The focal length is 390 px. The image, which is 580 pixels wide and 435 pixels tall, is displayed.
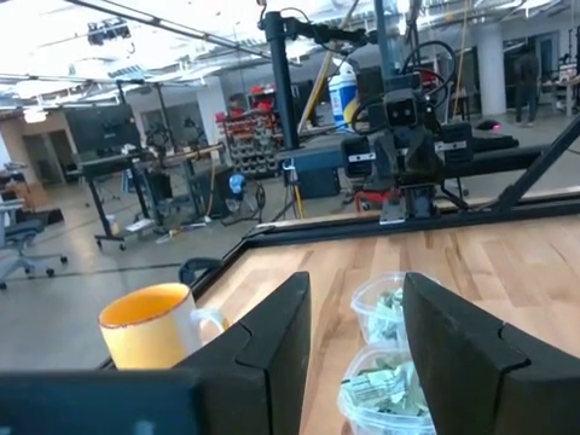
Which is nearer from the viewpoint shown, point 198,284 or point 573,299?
point 573,299

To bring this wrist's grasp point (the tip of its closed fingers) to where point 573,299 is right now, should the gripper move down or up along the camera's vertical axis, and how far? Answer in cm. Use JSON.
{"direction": "down", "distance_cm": 5.3}

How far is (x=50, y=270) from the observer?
3.526 m

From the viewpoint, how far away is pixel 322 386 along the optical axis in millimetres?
318

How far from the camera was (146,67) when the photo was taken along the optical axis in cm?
425.4

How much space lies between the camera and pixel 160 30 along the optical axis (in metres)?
4.116

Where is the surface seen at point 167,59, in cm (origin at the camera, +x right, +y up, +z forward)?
(-126.8, 164.5, 421.2)

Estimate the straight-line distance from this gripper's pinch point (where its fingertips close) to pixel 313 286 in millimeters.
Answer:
387

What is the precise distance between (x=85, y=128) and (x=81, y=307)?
226.4 centimetres

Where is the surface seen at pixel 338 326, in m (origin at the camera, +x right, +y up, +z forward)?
(0.050, -0.111, 0.394)

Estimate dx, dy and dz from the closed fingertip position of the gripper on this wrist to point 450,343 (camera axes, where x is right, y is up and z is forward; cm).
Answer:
(1.2, -0.4, -3.4)

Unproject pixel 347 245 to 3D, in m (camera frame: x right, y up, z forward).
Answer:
(0.087, -0.042, 0.579)

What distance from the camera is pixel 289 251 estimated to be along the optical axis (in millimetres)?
611

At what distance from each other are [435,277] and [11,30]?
5.163 metres

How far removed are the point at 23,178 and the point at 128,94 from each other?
149.8 cm

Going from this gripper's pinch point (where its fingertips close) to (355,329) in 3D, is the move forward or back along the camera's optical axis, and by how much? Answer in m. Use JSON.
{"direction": "forward", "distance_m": 0.276}

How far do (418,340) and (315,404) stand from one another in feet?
0.790

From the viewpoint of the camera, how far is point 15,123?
14.808ft

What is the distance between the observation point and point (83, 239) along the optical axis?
417.8cm

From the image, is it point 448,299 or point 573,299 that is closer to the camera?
point 448,299

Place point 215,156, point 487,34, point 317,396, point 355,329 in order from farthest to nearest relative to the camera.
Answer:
point 215,156 → point 487,34 → point 355,329 → point 317,396

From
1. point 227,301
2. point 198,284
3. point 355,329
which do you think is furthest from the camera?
point 198,284

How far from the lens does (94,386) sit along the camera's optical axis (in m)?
0.037

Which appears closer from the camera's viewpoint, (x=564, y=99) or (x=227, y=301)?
(x=227, y=301)

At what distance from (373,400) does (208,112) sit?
435.0cm

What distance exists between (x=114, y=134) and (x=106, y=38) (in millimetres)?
978

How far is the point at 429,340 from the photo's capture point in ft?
0.273
